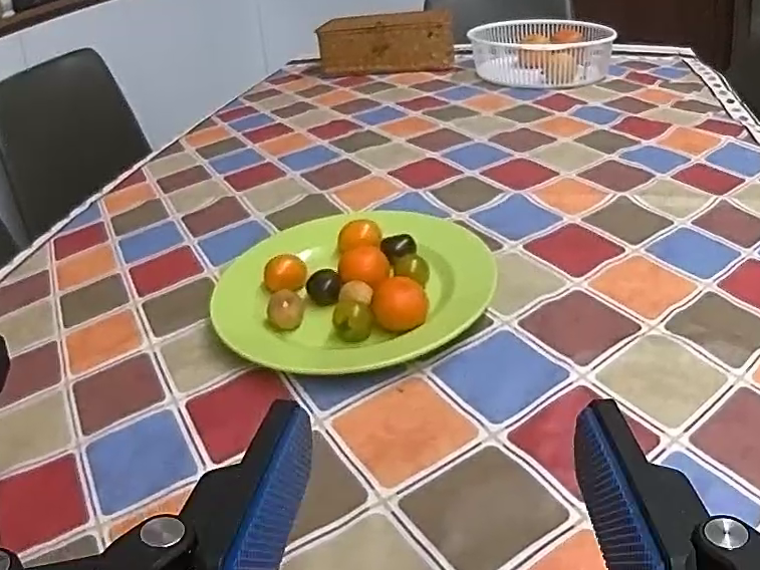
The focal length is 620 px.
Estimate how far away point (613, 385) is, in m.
0.375
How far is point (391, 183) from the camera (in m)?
0.672
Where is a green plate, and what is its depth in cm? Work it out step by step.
Location: (459, 258)
Edges: (210, 308), (496, 278)
Apparent size = √((496 − 210)² + (308 − 278)²) = 288 px
True size ≈ 21.8 cm
Depth = focal length × true size ÷ apparent size = 620 × 21.8 ÷ 288 = 46.9 cm
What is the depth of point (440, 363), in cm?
40.7
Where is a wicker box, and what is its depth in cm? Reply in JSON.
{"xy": [392, 41], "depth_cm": 111.0}
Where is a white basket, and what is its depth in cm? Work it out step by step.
Location: (509, 59)
Edges: (473, 54), (611, 54)
Apparent size = 611 − 473 = 138 px
True size ≈ 23.2 cm
Depth = focal length × true size ÷ apparent size = 620 × 23.2 ÷ 138 = 104.2 cm
